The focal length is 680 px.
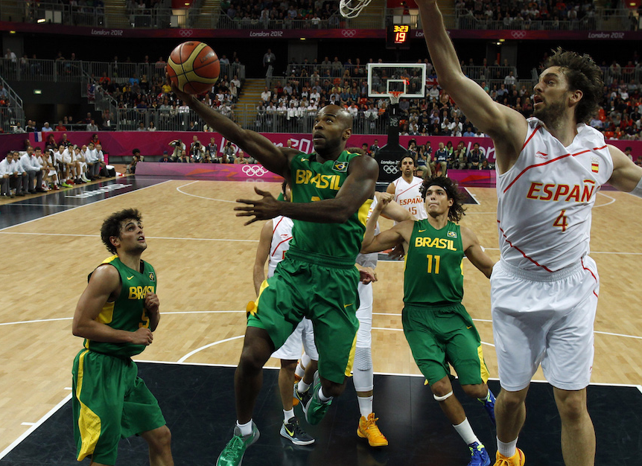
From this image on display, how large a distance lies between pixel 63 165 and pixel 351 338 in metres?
21.2

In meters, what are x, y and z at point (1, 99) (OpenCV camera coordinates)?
(-12.55, -5.25, 27.34)

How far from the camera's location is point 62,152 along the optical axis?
2308 centimetres

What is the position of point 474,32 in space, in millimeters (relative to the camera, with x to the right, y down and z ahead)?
(7250, -9501, 32373)

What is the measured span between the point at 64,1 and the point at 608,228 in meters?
30.1

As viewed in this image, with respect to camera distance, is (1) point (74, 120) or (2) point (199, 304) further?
(1) point (74, 120)

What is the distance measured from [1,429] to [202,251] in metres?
7.61

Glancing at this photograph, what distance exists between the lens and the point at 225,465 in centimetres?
407

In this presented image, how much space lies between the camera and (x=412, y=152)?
24.6m

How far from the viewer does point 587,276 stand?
11.5 feet

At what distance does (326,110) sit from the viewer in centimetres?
416

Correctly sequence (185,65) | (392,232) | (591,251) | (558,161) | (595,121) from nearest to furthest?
1. (558,161)
2. (185,65)
3. (392,232)
4. (591,251)
5. (595,121)

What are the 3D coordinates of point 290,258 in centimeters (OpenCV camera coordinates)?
(-19, 16, 428)

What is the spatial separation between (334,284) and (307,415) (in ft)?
4.23

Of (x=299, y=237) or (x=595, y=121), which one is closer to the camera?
(x=299, y=237)

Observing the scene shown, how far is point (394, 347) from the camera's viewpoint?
308 inches

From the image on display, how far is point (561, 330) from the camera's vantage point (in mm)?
3497

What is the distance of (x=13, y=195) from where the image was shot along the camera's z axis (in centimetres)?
2046

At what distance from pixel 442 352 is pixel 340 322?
1.35 m

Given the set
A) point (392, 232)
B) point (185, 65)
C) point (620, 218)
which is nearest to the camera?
point (185, 65)

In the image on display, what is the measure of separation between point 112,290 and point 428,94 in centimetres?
2798

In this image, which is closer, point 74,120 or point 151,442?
point 151,442

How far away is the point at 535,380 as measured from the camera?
6.82m
